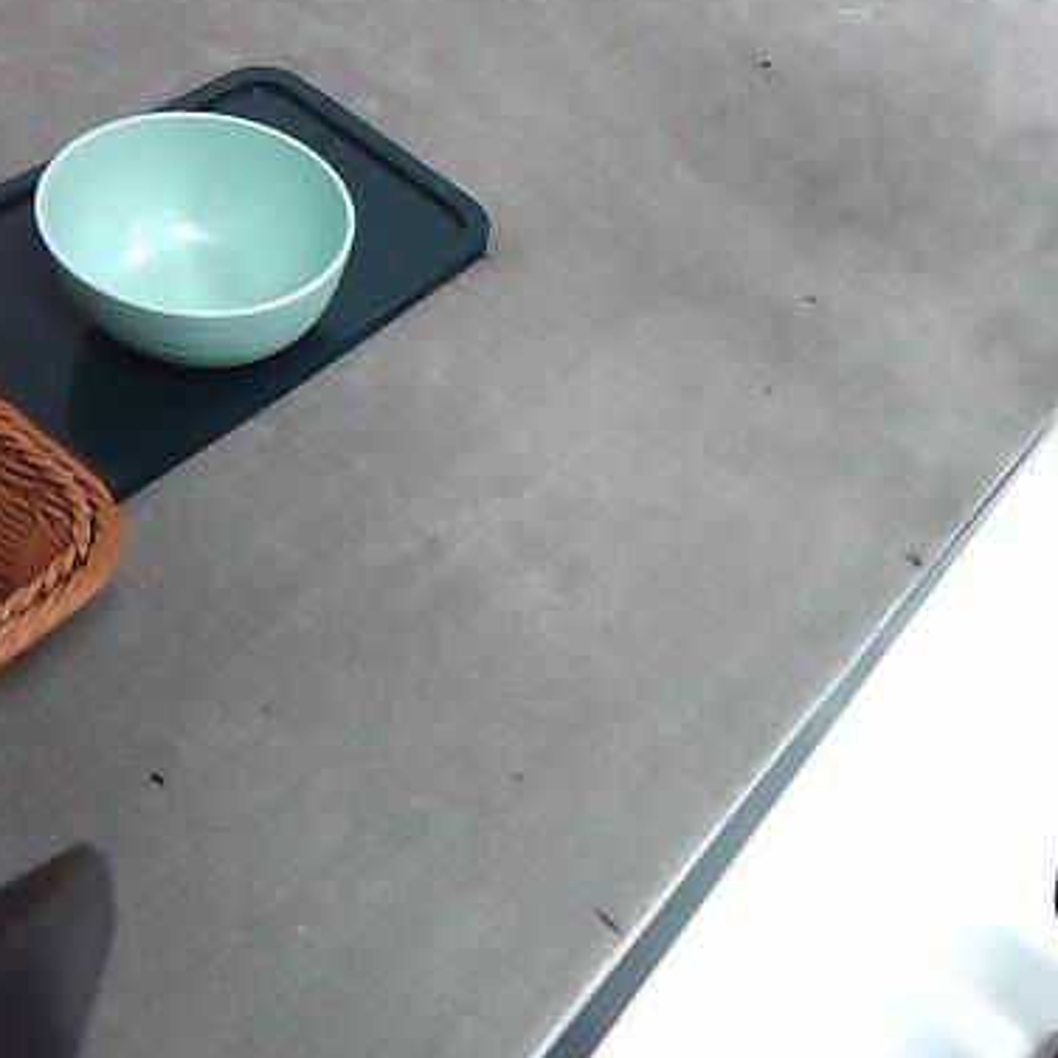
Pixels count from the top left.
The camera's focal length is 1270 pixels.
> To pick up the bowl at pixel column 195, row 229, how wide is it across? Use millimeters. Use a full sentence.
From the image, the width of the bowl at pixel column 195, row 229 is estimated at 117 millimetres.
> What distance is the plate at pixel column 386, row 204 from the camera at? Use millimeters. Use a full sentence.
The camera is separated from the plate at pixel column 386, row 204 by 615 millimetres.
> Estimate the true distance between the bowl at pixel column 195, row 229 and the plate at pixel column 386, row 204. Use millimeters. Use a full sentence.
The straight-line distance between the bowl at pixel column 195, row 229 and the plate at pixel column 386, row 204 is 97 millimetres.
